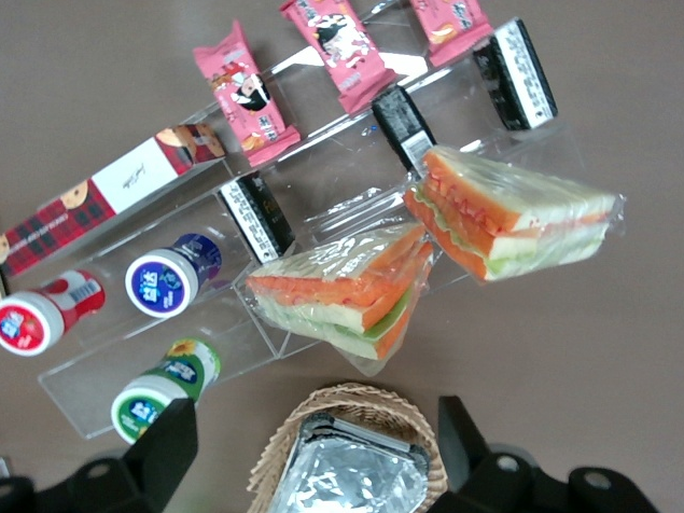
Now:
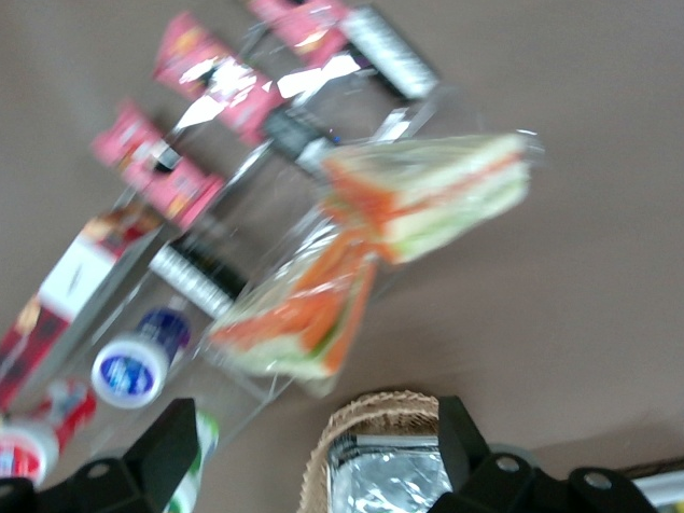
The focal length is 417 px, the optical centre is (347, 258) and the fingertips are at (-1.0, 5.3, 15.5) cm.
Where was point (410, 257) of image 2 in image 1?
[495, 277]
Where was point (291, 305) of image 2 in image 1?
[364, 281]
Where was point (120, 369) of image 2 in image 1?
[153, 279]
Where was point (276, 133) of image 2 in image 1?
[384, 110]
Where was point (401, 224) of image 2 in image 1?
[500, 244]
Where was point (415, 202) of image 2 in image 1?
[523, 228]
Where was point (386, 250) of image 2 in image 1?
[478, 263]
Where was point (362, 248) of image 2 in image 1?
[425, 248]
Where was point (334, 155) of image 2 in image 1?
[435, 152]
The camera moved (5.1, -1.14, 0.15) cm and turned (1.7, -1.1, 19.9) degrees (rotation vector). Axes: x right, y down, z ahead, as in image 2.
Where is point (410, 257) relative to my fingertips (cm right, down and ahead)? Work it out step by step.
In image 1: (495, 277)
Lens distortion: small
With the camera's turn undone = (495, 277) rotated by (-1.7, 1.1, -19.9) degrees = (504, 236)
Shift in x = 504 - 410 = 94 px
Pixels from centre = 504 - 347 = 157 px
Depth = (focal length * move right - pixels from centre * move ahead) / shift = (417 * 5.1 - 157 * 0.15) / 94 = (2126.7 - 23.55) / 94 = 2103.15 / 94 = 22.4 cm
Right of the camera = (x - centre x) * depth / focal length = (410 - 347) * 22.4 / 417 = 3.4 cm
Down from the camera = (y - centre y) * depth / focal length = (257 - 258) * 22.4 / 417 = -0.1 cm
Offset = (right, down, depth) - fingertips = (3.4, -0.1, 22.4) - (-1.0, 5.3, 15.5) = (4.4, -5.4, 6.9) cm
Would closing now pinch that exact spot? no
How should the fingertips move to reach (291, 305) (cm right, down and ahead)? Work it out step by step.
In image 1: (364, 281)
Lens distortion: small
With the camera's turn undone = (364, 281) rotated by (-1.7, 1.1, -19.9) degrees = (381, 285)
Shift in x = 381 - 291 = 90 px
Pixels from centre = 381 - 347 = 34 px
Depth = (focal length * move right - pixels from centre * move ahead) / shift = (417 * 5.1 - 34 * 0.15) / 90 = (2126.7 - 5.1) / 90 = 2121.6 / 90 = 23.6 cm
Right of the camera = (x - centre x) * depth / focal length = (291 - 347) * 23.6 / 417 = -3.2 cm
Down from the camera = (y - centre y) * depth / focal length = (305 - 258) * 23.6 / 417 = 2.7 cm
Offset = (right, down, depth) - fingertips = (-3.2, 2.7, 23.6) - (-1.0, 5.3, 15.5) = (-2.2, -2.6, 8.1) cm
Would closing now pinch that exact spot? no
